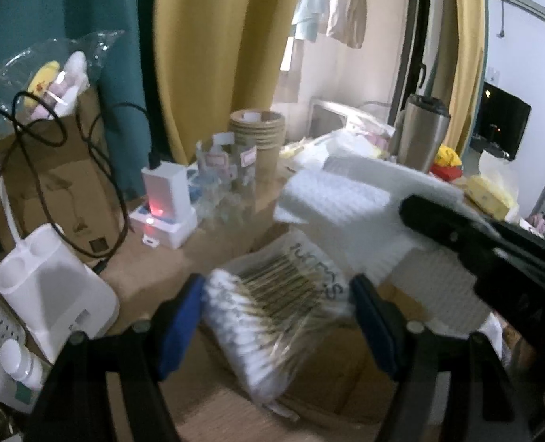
A string stretched from pixel (127, 125) to pixel (180, 93) would measure 93 mm.
Between pixel (127, 125) and pixel (290, 422), the lens is nearest to pixel (290, 422).
Checking pixel (285, 208) against pixel (228, 162), the one with less depth is pixel (285, 208).
From where the picture was taken, pixel (180, 93) is about 285 mm away.
The straight-line distance between pixel (285, 208) and pixel (128, 250) is 205 mm.
The distance from the camera to pixel (468, 107) is 615 mm.
